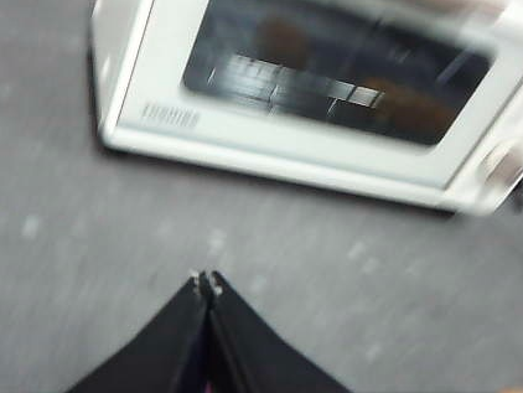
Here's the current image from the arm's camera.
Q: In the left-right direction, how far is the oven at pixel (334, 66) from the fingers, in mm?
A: 87 millimeters to the right.
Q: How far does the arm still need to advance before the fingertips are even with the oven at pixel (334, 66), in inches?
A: 11.2 inches from the fingertips.
